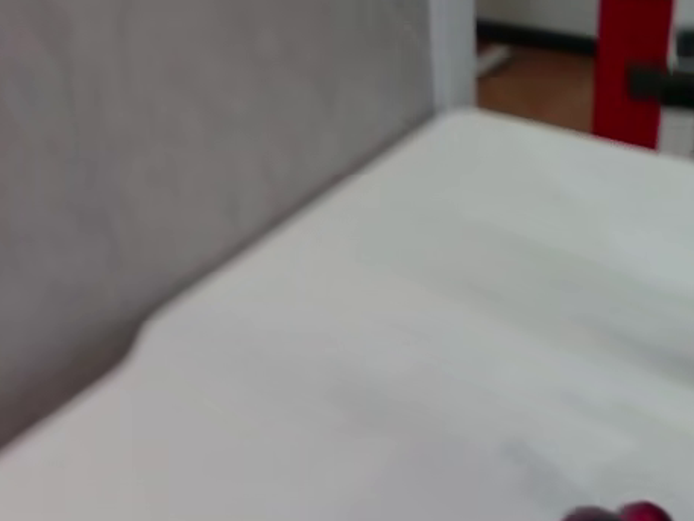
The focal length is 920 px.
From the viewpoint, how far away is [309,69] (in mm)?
748

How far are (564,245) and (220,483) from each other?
339 millimetres

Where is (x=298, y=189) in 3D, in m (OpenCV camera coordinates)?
(-0.042, -0.061, 0.793)

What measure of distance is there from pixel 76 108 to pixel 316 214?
29.4 cm

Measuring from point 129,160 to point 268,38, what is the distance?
151 mm

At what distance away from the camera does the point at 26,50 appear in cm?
52.8

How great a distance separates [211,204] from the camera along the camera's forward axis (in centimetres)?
70.7

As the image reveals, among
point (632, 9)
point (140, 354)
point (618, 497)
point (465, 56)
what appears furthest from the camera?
point (632, 9)

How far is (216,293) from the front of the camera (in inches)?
29.17

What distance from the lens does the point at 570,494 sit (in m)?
0.548

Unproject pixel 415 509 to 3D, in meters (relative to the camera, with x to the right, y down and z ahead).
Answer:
(0.041, 0.148, 0.553)

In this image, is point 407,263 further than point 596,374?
Yes

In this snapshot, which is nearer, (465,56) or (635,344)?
(635,344)

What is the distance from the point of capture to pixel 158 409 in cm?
64.1

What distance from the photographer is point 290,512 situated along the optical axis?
56.2cm

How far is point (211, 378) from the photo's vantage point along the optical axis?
0.663 meters

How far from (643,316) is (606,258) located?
7.4cm

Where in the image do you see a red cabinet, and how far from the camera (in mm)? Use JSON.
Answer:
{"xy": [635, 11], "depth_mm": 1446}
